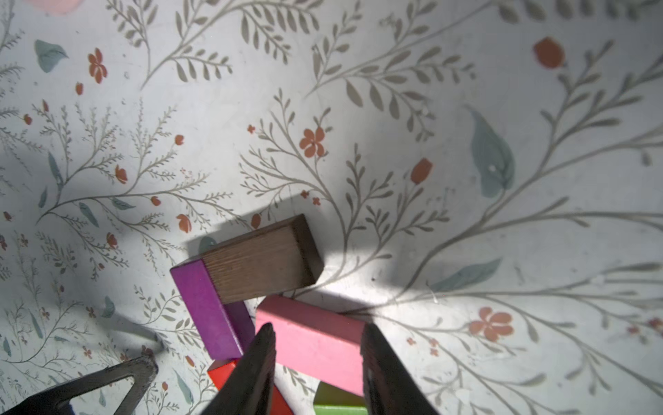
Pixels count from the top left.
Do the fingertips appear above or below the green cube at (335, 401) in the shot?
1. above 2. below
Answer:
1.
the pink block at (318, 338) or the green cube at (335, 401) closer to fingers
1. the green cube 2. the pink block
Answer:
2.
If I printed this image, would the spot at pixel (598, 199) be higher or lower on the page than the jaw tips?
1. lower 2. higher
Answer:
2.
